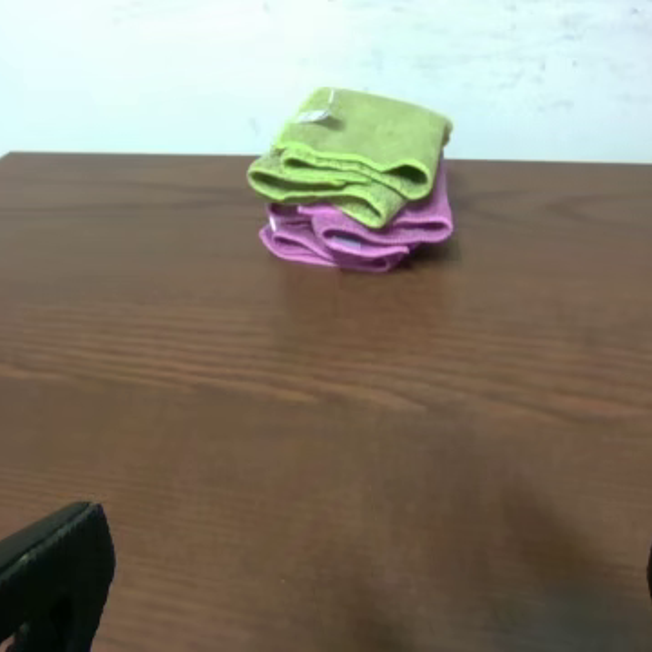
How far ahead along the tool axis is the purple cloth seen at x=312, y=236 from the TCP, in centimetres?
34.2
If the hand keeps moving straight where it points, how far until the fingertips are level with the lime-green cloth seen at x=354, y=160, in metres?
0.327
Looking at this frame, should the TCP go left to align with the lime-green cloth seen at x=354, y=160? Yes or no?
Yes
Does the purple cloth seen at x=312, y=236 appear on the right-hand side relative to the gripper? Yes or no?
No
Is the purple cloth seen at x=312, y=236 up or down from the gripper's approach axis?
down
